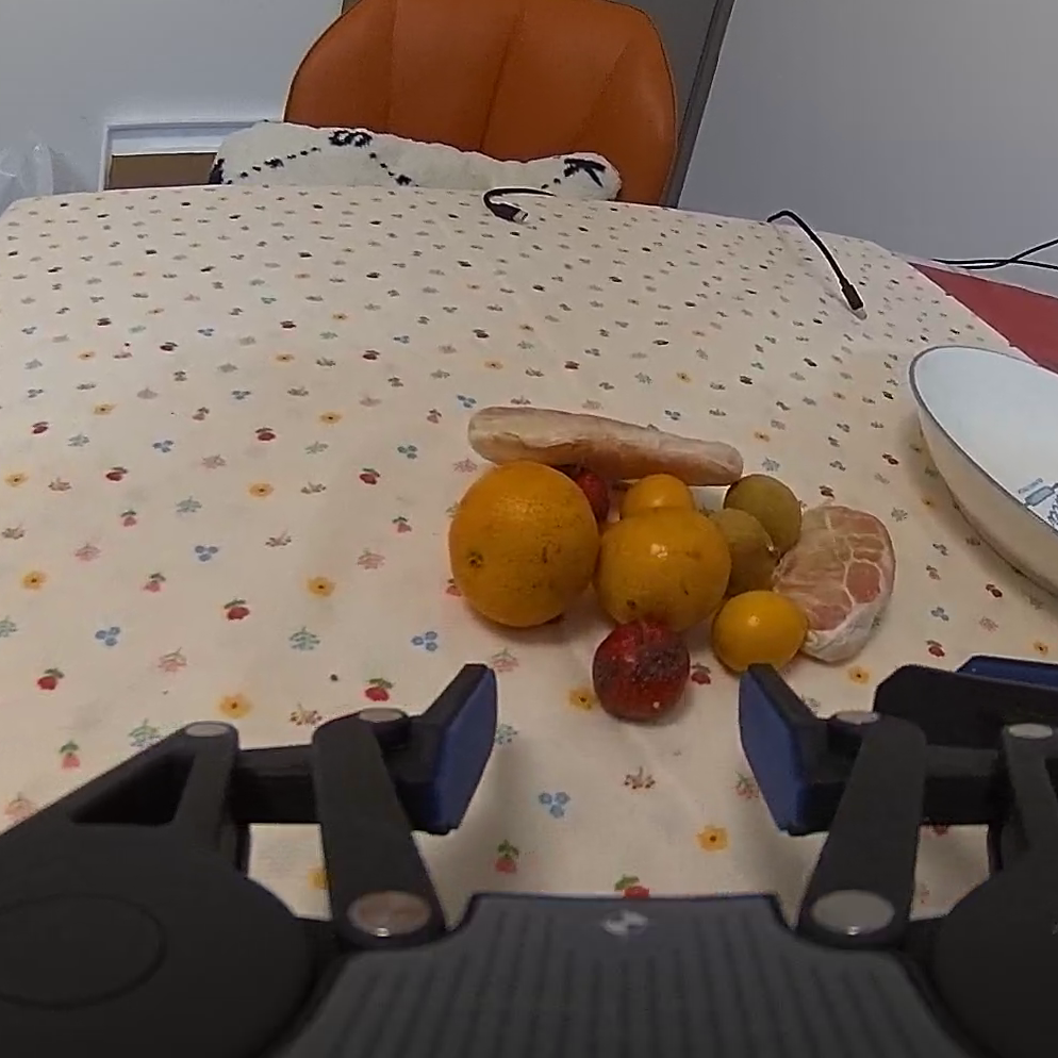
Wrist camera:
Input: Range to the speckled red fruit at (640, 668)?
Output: 196 millimetres
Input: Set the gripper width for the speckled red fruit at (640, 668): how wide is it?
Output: 25 millimetres
